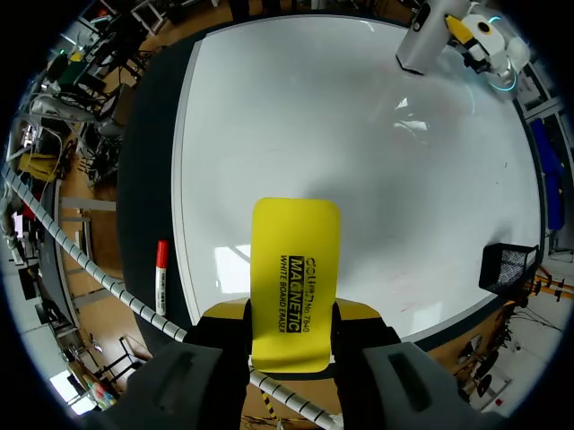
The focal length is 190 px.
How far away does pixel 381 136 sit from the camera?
0.193 m

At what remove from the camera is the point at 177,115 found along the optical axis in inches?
8.32

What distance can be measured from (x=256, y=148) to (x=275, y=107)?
60 millimetres

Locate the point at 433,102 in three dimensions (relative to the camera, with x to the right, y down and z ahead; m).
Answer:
(0.219, -0.181, 0.187)

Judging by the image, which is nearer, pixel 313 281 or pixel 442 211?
pixel 313 281

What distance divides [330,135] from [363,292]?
0.183 meters

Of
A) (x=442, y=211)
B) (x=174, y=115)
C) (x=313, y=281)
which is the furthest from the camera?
(x=174, y=115)

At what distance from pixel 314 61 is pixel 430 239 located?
28.8 centimetres

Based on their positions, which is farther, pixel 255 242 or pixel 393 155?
pixel 393 155

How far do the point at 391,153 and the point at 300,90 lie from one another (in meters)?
0.137

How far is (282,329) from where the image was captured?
86mm

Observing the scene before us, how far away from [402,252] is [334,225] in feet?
0.478

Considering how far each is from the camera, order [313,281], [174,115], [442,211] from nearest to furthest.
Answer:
[313,281], [442,211], [174,115]

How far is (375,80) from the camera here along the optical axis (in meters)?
0.194

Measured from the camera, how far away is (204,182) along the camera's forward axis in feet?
0.675

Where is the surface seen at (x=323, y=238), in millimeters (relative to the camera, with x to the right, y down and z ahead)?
(16, 10, 96)

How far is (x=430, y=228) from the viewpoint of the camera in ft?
0.618

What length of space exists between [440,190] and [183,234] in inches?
13.13

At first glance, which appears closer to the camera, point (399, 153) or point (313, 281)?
point (313, 281)

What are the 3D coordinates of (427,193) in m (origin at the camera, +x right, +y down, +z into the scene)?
(0.168, -0.033, 0.189)

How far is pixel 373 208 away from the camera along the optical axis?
19.4 centimetres

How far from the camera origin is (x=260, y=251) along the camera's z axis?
3.69 inches

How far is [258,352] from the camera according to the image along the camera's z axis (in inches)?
3.30
